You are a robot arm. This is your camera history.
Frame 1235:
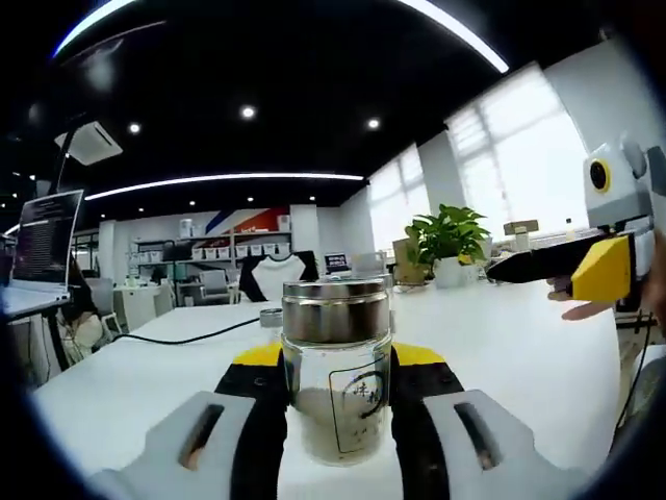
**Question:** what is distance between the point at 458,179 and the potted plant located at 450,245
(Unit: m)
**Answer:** About 2.15 m

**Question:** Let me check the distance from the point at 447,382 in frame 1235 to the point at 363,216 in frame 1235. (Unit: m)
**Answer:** About 5.05 m

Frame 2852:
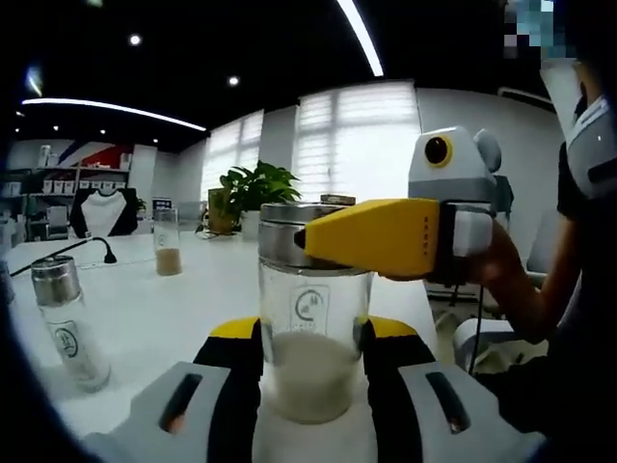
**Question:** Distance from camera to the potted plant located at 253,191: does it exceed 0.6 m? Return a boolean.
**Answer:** True

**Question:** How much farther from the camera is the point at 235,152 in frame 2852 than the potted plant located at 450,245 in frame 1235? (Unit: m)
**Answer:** 2.50 m

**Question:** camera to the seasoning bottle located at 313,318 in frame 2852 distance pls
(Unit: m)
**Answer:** About 0.08 m

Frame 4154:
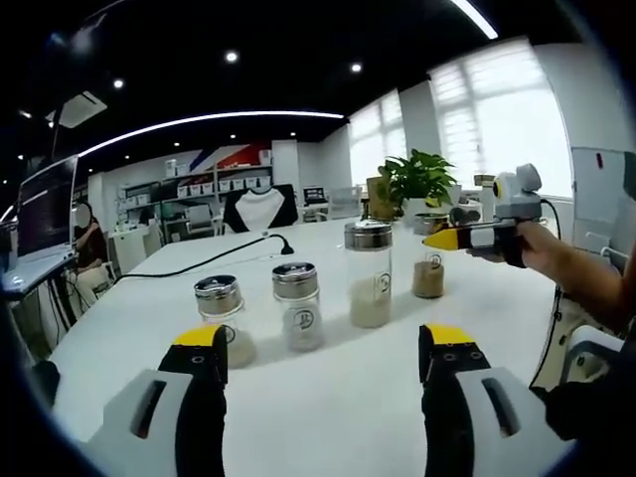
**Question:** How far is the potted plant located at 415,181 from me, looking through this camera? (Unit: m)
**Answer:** About 0.86 m

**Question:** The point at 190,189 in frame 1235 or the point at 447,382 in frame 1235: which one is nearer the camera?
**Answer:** The point at 447,382 in frame 1235

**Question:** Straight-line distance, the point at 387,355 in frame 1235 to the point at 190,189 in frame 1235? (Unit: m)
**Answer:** About 5.50 m

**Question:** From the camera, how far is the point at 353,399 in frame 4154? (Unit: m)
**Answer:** About 0.13 m

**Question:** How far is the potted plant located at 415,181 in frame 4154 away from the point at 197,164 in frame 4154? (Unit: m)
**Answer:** About 5.43 m

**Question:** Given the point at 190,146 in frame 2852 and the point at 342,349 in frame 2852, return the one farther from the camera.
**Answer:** The point at 190,146 in frame 2852

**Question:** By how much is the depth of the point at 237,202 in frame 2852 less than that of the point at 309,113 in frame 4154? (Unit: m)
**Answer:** 2.71 m

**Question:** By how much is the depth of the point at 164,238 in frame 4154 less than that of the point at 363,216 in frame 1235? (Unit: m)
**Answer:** 2.11 m

